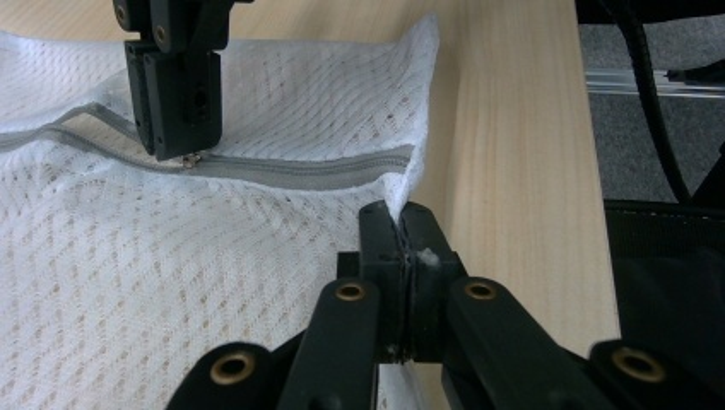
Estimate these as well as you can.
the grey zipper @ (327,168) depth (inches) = 6.0
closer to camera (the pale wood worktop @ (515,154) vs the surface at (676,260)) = pale wood worktop @ (515,154)
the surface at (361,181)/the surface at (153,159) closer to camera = surface at (361,181)
